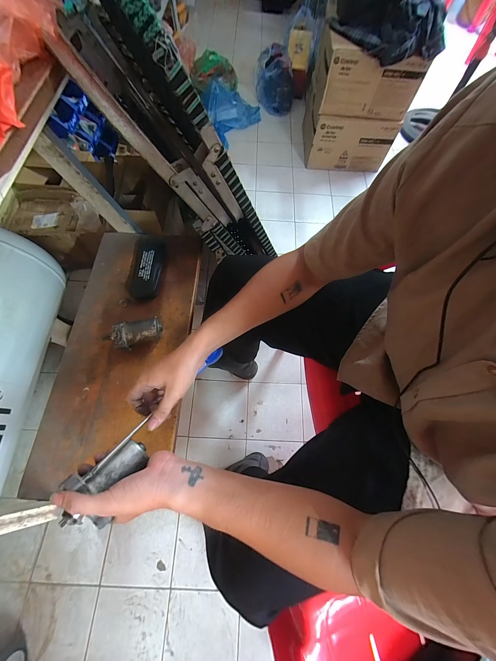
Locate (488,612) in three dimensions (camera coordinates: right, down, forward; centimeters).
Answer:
(16.9, 19.8, 17.7)

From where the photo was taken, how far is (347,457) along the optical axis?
1.376ft

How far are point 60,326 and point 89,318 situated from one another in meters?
0.346

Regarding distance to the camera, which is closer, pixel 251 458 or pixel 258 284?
pixel 258 284

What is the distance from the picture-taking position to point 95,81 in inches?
12.17

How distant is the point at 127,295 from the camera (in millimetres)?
605

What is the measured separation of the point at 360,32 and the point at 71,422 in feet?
4.828

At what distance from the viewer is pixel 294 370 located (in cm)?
94.4

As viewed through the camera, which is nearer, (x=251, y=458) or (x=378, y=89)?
(x=251, y=458)

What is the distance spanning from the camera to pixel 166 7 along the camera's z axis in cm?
144.9

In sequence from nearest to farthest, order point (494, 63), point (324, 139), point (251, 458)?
point (251, 458), point (324, 139), point (494, 63)

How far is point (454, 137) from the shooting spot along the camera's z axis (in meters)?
0.195

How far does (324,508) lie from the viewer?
0.312m

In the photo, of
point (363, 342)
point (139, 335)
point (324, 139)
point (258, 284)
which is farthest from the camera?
point (324, 139)

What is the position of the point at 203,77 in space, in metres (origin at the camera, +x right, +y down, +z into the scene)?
(-0.258, -1.478, 1.467)

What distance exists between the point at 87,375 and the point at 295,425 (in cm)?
66.1

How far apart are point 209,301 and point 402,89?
117.2cm

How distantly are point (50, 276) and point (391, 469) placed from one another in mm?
933

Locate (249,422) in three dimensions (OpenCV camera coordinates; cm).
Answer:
(0.6, 32.3, 88.6)

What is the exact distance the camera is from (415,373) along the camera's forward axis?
0.356 m

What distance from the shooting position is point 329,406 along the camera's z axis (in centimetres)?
54.5

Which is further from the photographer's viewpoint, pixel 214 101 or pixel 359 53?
pixel 214 101

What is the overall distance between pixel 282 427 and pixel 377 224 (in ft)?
2.479
